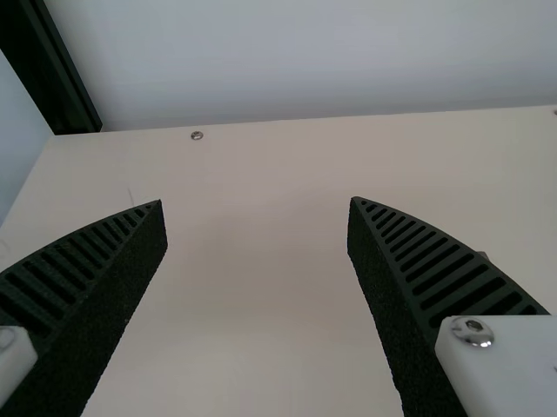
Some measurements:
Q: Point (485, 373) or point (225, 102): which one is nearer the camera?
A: Point (485, 373).
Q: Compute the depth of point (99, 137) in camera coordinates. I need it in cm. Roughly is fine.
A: 39 cm.
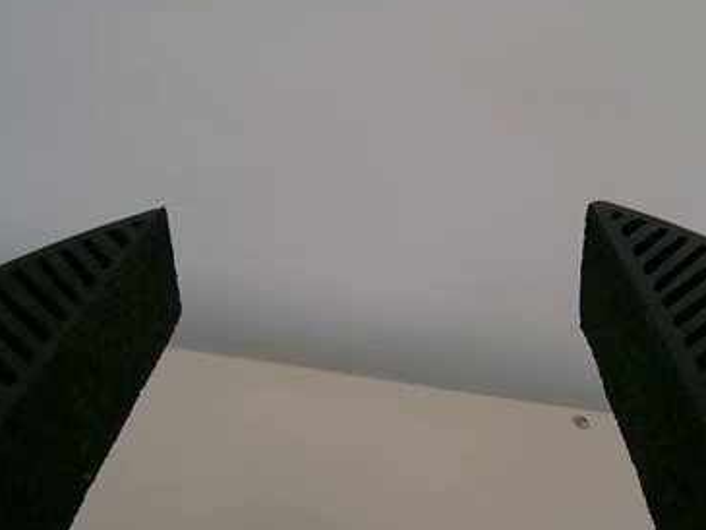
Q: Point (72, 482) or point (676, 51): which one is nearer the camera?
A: Point (72, 482).
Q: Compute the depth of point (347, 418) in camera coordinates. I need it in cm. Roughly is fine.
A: 58 cm.
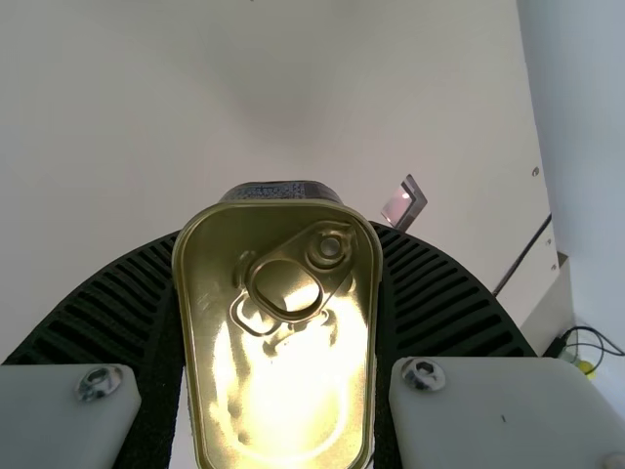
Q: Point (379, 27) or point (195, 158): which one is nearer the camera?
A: Point (195, 158).
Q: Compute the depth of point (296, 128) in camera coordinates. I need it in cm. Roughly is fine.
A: 29 cm.
